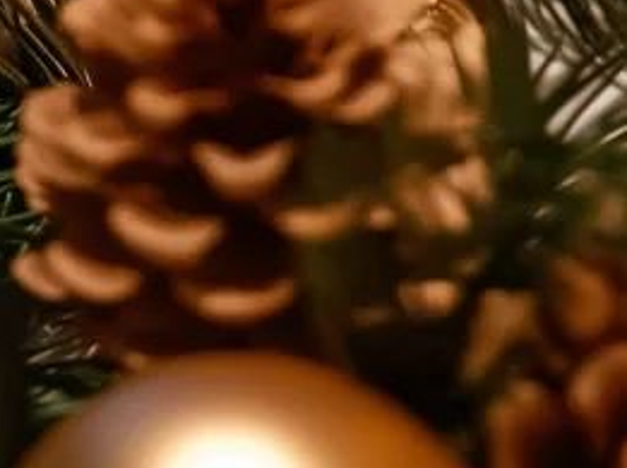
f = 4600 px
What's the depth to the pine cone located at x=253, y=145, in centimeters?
67.3
